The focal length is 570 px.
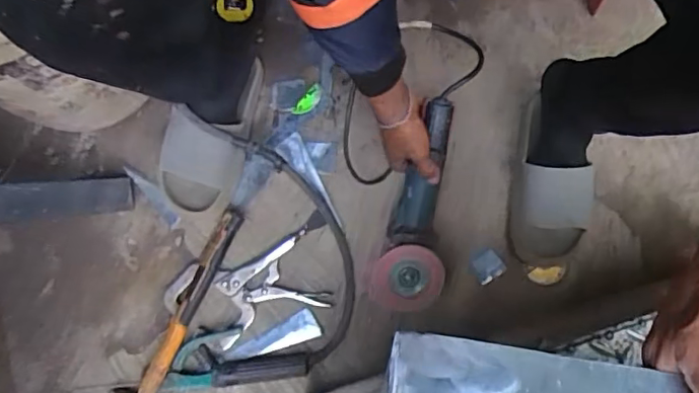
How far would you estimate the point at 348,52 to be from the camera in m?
0.577

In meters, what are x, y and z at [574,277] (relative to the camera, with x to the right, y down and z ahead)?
(0.347, 0.124, 0.848)

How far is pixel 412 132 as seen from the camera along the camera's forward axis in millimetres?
709

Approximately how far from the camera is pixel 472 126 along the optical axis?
3.004ft

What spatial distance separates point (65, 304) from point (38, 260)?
0.081m

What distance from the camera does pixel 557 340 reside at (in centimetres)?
82.0

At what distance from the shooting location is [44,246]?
3.029 ft

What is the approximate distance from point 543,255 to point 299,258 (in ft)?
1.191

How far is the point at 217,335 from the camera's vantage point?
85.1 centimetres

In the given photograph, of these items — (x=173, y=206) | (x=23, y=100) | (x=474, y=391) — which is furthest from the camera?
(x=173, y=206)

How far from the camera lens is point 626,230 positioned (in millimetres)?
859

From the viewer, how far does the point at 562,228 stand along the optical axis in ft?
2.688

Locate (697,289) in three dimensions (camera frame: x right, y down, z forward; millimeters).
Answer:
(191, 51, 296)

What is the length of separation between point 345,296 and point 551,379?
0.585 m

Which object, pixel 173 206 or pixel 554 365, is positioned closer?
pixel 554 365

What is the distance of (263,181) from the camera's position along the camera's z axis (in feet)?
3.038

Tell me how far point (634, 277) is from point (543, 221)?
17.4 cm

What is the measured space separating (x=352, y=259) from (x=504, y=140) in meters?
0.310

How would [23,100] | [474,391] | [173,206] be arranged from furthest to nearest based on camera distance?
[173,206] → [23,100] → [474,391]

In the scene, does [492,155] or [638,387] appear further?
[492,155]

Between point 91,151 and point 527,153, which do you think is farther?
point 91,151

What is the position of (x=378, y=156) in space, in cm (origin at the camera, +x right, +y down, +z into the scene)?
(5.0, -6.4, 91.9)

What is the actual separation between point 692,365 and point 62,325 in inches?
33.94
